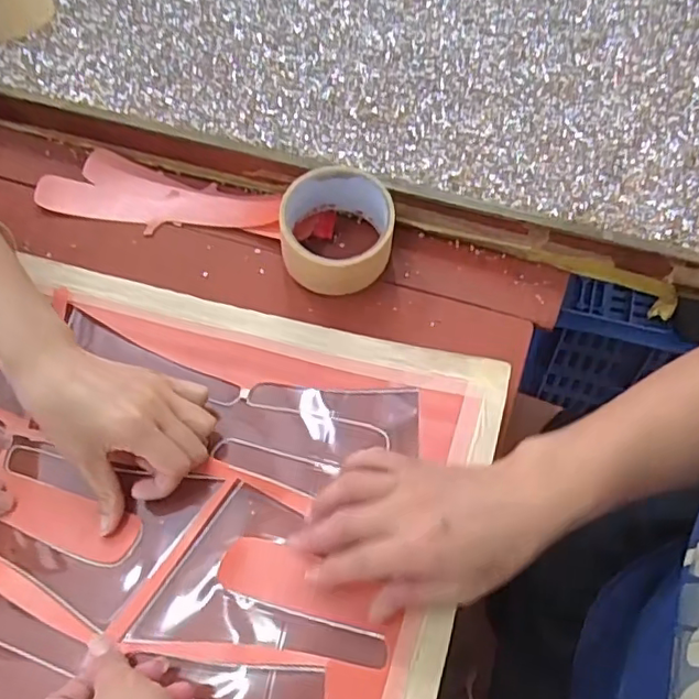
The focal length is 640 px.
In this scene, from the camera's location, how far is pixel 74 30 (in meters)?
0.702

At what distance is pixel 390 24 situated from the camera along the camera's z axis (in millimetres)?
685

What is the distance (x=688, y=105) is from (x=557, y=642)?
0.479 meters

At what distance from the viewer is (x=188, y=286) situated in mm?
523

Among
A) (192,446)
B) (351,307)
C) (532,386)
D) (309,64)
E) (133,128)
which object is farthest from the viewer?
(532,386)

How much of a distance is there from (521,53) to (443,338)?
340mm

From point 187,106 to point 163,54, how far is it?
0.308ft

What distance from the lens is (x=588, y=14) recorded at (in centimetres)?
66.8

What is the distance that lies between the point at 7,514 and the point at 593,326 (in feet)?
2.326

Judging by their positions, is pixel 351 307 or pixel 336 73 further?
pixel 336 73

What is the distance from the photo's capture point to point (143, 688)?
0.332 metres

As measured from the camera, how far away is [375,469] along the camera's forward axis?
0.373 m

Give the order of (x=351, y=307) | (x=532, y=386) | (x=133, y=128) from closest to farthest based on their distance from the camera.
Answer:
1. (x=351, y=307)
2. (x=133, y=128)
3. (x=532, y=386)

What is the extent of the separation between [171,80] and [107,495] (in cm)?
43.6

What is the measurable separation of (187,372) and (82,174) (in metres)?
0.248

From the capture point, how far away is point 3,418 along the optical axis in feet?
1.525

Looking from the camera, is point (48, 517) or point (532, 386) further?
point (532, 386)

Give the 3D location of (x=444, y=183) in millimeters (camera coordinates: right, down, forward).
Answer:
(83, -144, 560)

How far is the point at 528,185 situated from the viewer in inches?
22.07

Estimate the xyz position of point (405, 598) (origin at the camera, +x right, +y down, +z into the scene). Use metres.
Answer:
(0.032, 0.144, 0.360)

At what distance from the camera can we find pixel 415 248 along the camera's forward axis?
1.779 feet

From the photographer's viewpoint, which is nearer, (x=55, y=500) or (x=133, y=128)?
(x=55, y=500)

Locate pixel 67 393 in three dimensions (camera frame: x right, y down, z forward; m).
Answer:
(-0.176, 0.028, 0.401)
